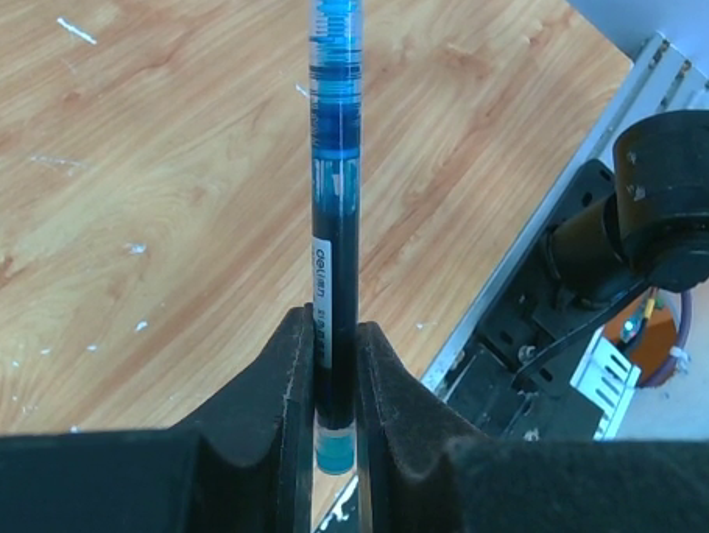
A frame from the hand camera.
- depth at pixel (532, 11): 0.54 m
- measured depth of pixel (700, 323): 0.48 m
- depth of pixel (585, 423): 0.40 m
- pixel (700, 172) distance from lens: 0.31 m
